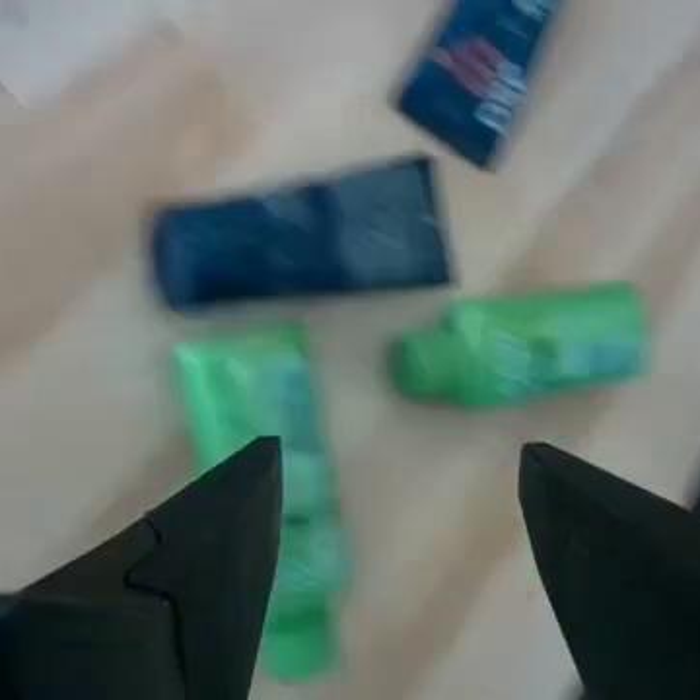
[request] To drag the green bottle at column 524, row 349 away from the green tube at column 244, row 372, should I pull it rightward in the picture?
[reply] yes
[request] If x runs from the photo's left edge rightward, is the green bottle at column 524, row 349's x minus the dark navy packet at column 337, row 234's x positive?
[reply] yes
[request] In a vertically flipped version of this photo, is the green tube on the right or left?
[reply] left
